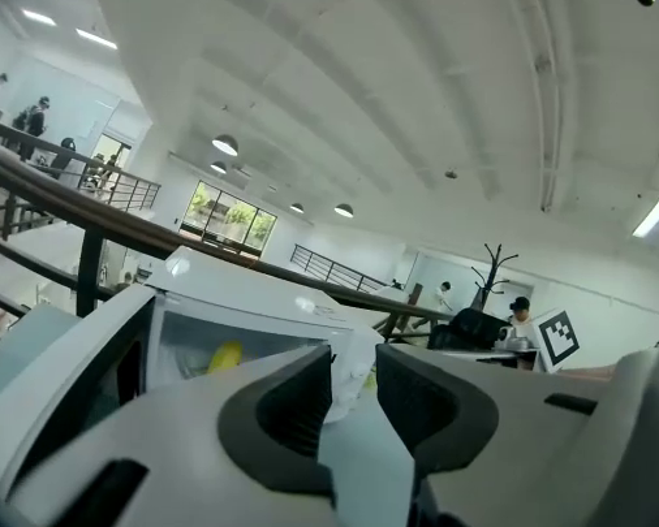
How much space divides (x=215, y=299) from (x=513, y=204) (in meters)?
5.013

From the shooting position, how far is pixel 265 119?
12.554ft

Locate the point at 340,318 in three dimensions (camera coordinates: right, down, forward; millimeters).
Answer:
(24, 125, 441)

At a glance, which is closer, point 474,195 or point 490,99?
point 490,99

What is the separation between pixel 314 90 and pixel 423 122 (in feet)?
6.461

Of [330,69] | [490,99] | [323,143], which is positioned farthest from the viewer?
[323,143]

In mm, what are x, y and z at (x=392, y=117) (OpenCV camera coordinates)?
(1020, -2465, 2701)

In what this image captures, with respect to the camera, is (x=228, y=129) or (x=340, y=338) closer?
(x=340, y=338)

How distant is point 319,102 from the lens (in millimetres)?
2965

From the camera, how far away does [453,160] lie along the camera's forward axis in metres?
2.916

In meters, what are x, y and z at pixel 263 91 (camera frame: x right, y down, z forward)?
(-1.386, -3.339, 3.015)

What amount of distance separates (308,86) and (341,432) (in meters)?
4.171

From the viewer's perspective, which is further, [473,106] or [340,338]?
[473,106]

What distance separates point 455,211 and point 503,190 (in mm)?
1337

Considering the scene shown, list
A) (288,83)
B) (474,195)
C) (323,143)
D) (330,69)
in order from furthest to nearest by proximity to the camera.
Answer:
1. (323,143)
2. (474,195)
3. (288,83)
4. (330,69)

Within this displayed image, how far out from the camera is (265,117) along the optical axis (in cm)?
379.1

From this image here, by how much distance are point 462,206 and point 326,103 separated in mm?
3789

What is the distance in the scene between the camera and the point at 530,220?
2765mm

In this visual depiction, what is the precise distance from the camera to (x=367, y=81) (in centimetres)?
220.3

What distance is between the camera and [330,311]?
459mm

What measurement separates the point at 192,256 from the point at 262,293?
7.43 inches

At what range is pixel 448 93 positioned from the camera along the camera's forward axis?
1.736 meters

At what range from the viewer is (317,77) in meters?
2.434
